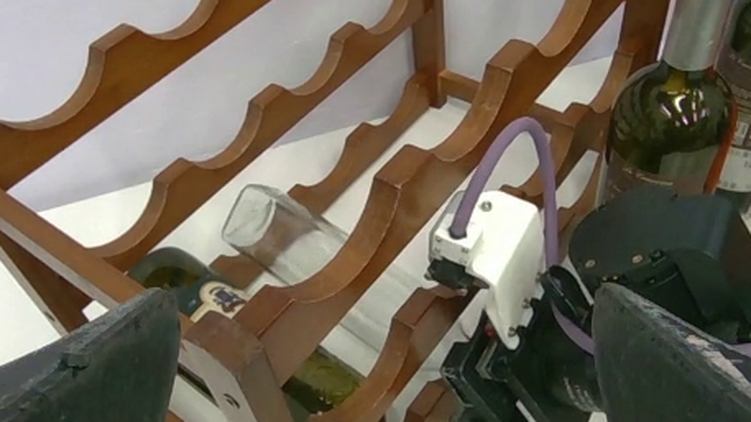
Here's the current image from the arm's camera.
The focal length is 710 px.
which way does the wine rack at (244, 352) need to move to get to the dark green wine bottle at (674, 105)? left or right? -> Right
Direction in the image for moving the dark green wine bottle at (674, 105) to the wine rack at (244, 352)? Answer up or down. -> Down
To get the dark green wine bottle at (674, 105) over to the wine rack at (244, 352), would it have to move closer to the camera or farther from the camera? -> Closer
